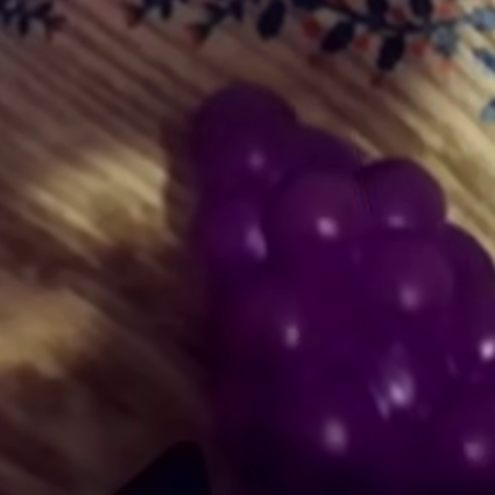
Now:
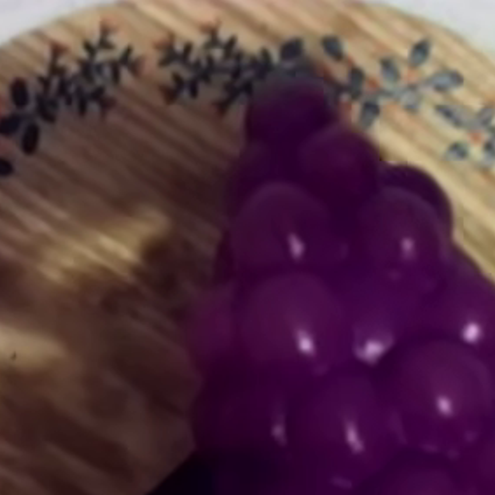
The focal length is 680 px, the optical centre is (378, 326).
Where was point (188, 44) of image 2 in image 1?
out of view
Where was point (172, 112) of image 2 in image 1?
[136, 36]
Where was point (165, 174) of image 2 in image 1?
[123, 114]
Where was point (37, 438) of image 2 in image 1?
out of view
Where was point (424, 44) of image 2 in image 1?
out of view
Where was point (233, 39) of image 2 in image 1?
out of view
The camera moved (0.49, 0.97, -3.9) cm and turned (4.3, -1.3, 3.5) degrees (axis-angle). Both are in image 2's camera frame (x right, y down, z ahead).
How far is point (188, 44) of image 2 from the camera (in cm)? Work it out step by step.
Same point in image 1: out of view, so can't triangulate
Depth ≈ 16.0 cm
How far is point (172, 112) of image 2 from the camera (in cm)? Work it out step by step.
Same point in image 1: (136, 36)
Lens distortion: too large to triangulate
Depth ≈ 16.4 cm
